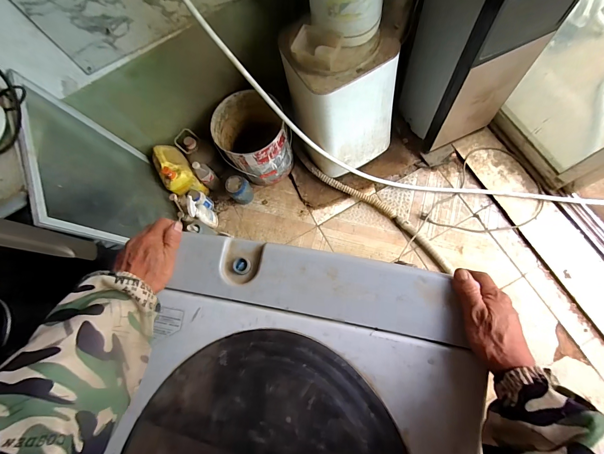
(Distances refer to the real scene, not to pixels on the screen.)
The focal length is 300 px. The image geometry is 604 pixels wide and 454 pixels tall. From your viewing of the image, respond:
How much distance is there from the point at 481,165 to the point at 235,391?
4.579 ft

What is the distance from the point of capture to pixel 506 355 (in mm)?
327

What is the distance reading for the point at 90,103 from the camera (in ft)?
3.228

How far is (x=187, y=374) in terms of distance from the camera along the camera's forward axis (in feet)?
1.386

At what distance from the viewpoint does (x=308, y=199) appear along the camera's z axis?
1.391 metres

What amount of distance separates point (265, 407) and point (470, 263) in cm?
114.8

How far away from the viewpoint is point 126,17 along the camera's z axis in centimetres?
85.1

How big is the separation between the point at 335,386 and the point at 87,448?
0.891 feet

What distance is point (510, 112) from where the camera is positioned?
1323 millimetres

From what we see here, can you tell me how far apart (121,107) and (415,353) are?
1186 millimetres

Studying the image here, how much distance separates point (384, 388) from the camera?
383 millimetres

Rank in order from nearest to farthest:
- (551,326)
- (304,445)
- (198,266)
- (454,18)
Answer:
(304,445)
(198,266)
(454,18)
(551,326)

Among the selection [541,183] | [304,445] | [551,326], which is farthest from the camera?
[541,183]

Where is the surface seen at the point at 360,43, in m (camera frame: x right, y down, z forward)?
(0.178, -0.555, 0.912)

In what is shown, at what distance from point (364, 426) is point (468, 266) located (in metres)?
1.071

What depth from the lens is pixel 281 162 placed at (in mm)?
1313

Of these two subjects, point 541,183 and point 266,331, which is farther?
point 541,183

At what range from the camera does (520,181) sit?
1.322 metres

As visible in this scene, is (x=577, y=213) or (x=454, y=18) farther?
(x=577, y=213)

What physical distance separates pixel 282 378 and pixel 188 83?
3.690 feet

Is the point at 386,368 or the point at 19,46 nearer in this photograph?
the point at 386,368

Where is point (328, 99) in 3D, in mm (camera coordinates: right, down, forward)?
(84, -403, 952)

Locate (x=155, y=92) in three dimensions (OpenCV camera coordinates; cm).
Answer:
(-53.1, -48.8, 109.6)
